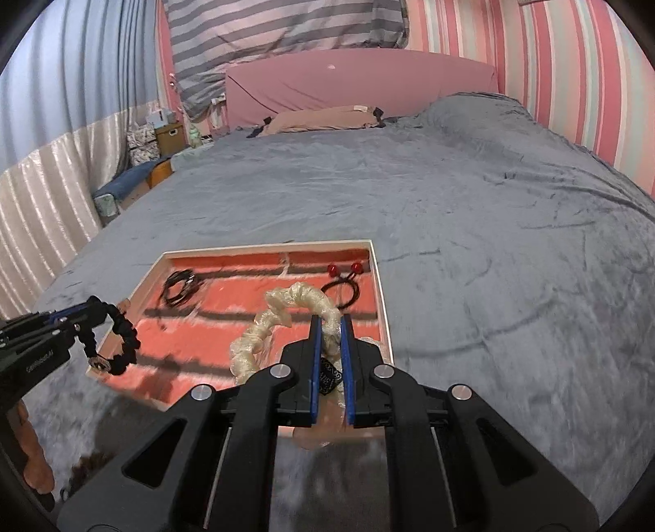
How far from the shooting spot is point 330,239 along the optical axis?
0.398m

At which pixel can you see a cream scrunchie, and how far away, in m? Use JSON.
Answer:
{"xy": [262, 331], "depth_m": 0.123}

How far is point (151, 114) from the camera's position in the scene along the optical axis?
1.482m

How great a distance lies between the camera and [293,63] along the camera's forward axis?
132.6cm

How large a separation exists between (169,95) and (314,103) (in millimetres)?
1327

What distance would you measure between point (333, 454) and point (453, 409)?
5.93 inches

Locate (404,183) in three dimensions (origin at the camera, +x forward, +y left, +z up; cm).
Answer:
(56.3, -18.2, 18.2)

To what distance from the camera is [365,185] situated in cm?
56.0

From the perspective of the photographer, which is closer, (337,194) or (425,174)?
(337,194)

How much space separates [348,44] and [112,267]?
71.63 inches

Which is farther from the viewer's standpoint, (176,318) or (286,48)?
(286,48)

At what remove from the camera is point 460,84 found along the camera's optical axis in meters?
1.232

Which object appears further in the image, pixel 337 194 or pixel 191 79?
pixel 191 79

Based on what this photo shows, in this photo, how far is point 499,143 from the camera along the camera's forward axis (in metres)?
0.608

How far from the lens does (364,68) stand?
51.30 inches

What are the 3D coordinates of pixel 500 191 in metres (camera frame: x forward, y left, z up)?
(0.497, -0.420, 0.168)

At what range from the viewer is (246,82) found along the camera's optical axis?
55.54 inches

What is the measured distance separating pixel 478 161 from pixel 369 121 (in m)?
0.831
